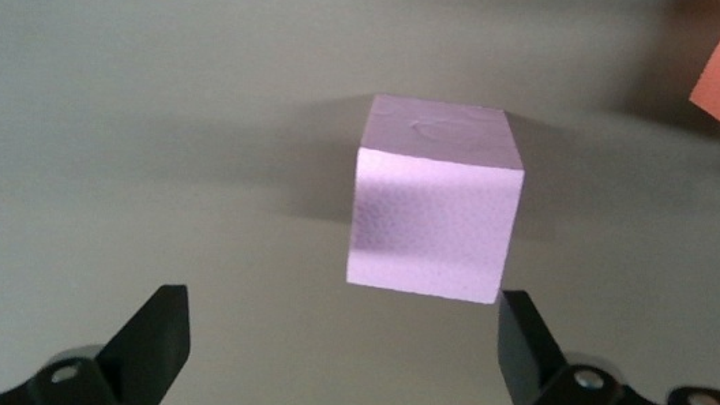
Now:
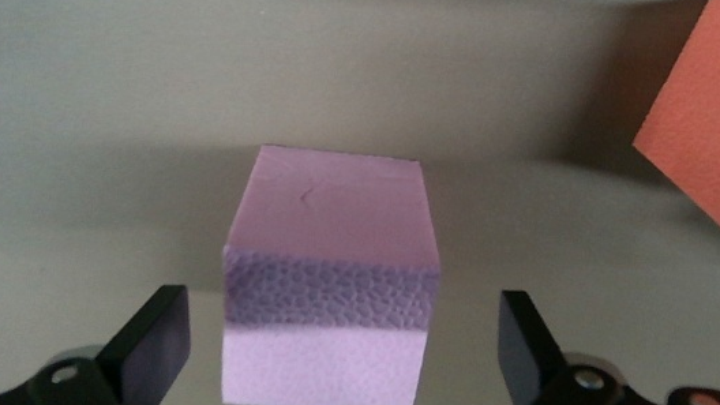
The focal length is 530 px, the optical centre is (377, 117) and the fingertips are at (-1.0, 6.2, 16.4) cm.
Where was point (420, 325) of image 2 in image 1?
[507, 220]
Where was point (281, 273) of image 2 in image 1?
[401, 171]
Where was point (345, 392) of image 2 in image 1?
[443, 277]
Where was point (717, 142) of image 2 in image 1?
out of view
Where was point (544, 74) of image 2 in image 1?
[610, 36]
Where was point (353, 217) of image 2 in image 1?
[454, 140]
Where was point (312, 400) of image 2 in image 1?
[417, 283]
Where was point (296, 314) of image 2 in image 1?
[410, 206]
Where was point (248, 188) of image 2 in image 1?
[370, 119]
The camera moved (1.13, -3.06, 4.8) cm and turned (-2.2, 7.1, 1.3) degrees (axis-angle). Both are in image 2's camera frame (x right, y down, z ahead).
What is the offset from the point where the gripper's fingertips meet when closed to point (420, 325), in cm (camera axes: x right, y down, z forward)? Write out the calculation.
Match in image 1: (507, 220)
Lens distortion: small
Corrected for the turn = (507, 220) rotated by (2.2, -7.1, -1.3) degrees = (440, 195)
Disparity in y = 195 - 325 = -130 px
Pixels from centre = 195 - 117 = 78 px
Depth = (focal length · move down - pixels from centre · move ahead) / disparity = (530 · (-3.06) - 78 · 4.8) / (-130) = (-1621.8 - 374.4) / (-130) = -1996.2 / (-130) = 15.4 cm
Right of the camera = (x - centre x) · depth / focal length = (420 - 377) · 15.4 / 530 = 1.2 cm
Down from the camera = (y - centre y) · depth / focal length = (325 - 117) · 15.4 / 530 = 6.0 cm
From the fingertips = (right, down, depth) - fingertips = (1.2, 6.0, 15.4) - (-1.0, 6.2, 16.4) = (2.2, -0.2, -1.0) cm
Is that point where the fingertips would close? maybe
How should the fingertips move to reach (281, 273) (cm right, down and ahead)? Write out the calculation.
Match in image 1: (401, 171)
Lens distortion: small
Corrected for the turn = (401, 171) rotated by (2.2, -7.1, -1.3) degrees = (336, 151)
Disparity in y = 151 - 273 = -122 px
Pixels from centre = 151 - 117 = 34 px
Depth = (focal length · move down - pixels from centre · move ahead) / disparity = (530 · (-3.06) - 34 · 4.8) / (-122) = (-1621.8 - 163.2) / (-122) = -1785 / (-122) = 14.6 cm
Right of the camera = (x - centre x) · depth / focal length = (281 - 377) · 14.6 / 530 = -2.6 cm
Down from the camera = (y - centre y) · depth / focal length = (273 - 117) · 14.6 / 530 = 4.3 cm
From the fingertips = (right, down, depth) - fingertips = (-2.6, 4.3, 14.6) - (-1.0, 6.2, 16.4) = (-1.6, -1.9, -1.8) cm
Is that point where the fingertips would close? no
